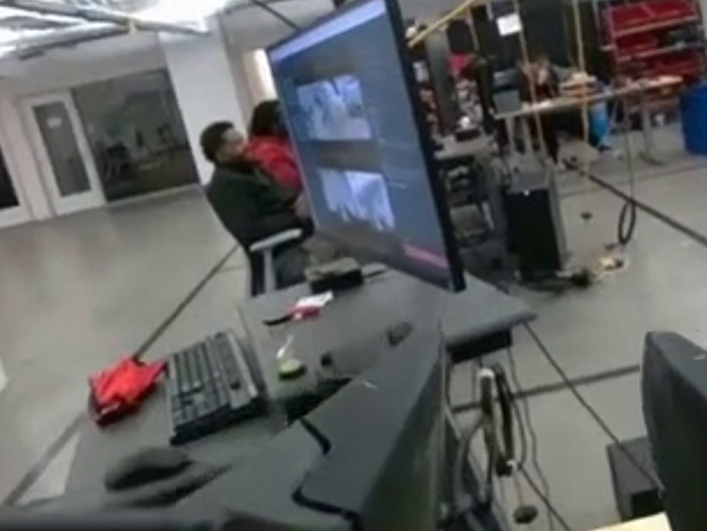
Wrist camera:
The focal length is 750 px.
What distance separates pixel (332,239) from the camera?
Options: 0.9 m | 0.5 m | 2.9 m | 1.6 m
1.6 m
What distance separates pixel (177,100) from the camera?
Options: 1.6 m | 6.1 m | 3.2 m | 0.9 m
6.1 m
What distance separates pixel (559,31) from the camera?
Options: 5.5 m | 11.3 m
5.5 m
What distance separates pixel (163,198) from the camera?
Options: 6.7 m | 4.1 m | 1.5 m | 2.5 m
6.7 m
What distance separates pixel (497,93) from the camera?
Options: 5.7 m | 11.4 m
5.7 m
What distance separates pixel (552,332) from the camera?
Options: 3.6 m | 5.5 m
3.6 m
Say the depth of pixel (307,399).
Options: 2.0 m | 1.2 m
1.2 m
